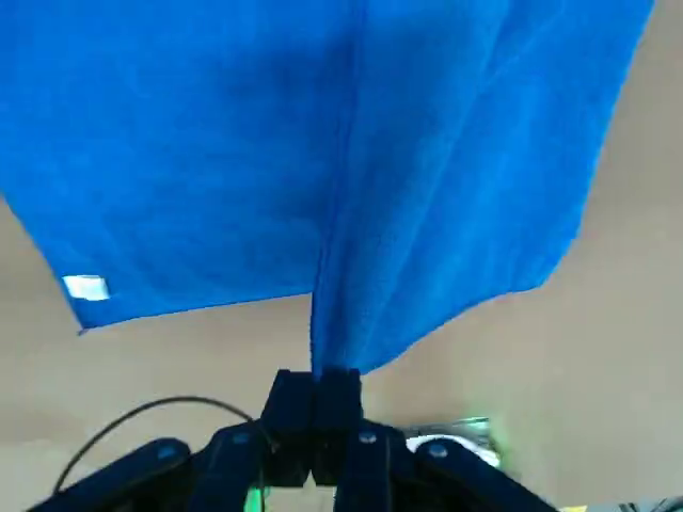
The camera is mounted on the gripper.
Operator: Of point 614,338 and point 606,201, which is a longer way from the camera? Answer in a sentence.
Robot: I'd go with point 614,338.
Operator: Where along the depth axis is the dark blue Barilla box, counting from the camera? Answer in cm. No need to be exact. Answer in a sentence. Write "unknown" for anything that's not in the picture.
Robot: unknown
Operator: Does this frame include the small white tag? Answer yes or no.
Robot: yes
